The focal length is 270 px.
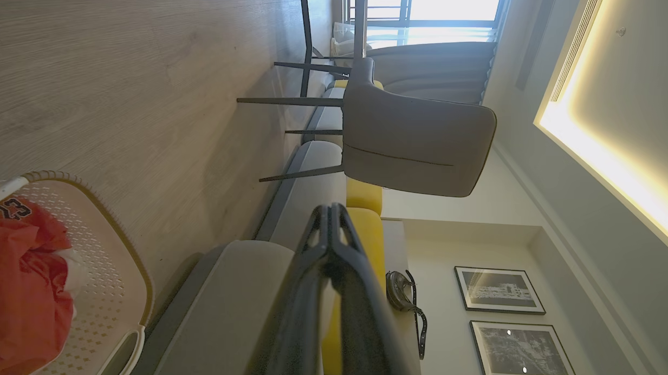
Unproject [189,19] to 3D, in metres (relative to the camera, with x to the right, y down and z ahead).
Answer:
(-0.415, -0.482, 0.728)

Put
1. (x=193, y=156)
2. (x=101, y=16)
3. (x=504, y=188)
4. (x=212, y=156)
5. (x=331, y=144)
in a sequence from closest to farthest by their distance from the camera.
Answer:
(x=101, y=16), (x=193, y=156), (x=212, y=156), (x=331, y=144), (x=504, y=188)

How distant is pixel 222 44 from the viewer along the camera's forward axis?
2.966 ft

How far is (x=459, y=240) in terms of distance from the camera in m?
2.912

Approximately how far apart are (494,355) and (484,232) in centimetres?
115.7

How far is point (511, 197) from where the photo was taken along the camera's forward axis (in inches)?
117.96

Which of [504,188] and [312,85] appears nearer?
[312,85]

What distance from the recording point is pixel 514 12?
3.092m

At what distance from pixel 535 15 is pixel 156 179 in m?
4.302

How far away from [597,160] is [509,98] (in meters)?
1.682

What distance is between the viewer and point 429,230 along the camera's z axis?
2.859 metres

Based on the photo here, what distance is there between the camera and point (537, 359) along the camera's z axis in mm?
2068

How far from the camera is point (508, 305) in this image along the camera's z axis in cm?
240.9

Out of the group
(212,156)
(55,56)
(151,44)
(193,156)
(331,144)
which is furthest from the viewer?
(331,144)

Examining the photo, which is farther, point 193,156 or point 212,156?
point 212,156

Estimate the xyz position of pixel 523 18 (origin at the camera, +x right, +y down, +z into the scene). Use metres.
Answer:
(2.368, -2.118, 3.103)

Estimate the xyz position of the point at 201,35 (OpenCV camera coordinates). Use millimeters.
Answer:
(-407, -466, 785)

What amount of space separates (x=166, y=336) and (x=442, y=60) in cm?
397.9

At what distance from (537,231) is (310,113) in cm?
260.1

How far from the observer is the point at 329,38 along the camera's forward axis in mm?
3168

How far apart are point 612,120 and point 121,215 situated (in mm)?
3266

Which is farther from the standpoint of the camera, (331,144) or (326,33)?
(326,33)

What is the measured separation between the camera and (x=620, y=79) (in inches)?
78.16
